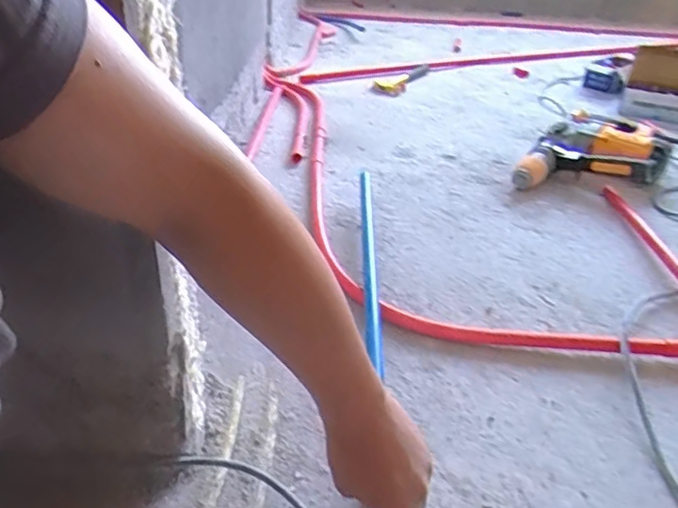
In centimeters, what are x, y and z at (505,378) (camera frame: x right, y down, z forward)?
(20.4, 15.3, 70.0)

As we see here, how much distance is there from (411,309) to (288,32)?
66.06 inches

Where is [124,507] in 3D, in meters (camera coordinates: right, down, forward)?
(-0.200, 0.237, 0.523)

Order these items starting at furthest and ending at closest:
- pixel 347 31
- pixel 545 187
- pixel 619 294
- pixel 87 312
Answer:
pixel 347 31
pixel 545 187
pixel 619 294
pixel 87 312

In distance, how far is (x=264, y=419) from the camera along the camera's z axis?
0.630 metres

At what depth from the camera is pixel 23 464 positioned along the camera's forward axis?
53.7 centimetres

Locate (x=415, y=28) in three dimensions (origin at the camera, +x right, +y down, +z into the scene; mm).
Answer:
(323, -951, 2382)

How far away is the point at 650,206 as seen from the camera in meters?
1.105

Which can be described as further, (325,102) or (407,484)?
(325,102)

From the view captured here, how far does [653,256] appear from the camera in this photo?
91.1 cm

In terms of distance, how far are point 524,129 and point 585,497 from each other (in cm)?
107.2

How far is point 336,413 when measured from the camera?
42.7 cm

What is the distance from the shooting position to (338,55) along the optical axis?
82.99 inches

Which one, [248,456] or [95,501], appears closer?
[95,501]

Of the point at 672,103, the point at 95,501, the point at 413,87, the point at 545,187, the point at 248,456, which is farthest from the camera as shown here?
the point at 413,87

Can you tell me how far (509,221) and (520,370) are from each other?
38.7cm

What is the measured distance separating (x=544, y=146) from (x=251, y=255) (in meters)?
0.991

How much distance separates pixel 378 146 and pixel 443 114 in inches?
13.05

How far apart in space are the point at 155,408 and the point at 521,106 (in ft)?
4.576

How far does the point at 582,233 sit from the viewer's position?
991mm

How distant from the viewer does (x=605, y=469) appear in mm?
597

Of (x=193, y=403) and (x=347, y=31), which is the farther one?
(x=347, y=31)

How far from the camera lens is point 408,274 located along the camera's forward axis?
0.888 m
